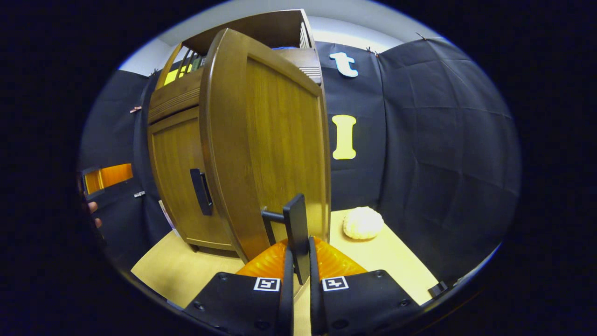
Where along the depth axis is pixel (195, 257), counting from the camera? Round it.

17 inches

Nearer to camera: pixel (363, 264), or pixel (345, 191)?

pixel (363, 264)

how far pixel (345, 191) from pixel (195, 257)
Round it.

42 inches

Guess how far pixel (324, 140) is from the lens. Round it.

13 inches

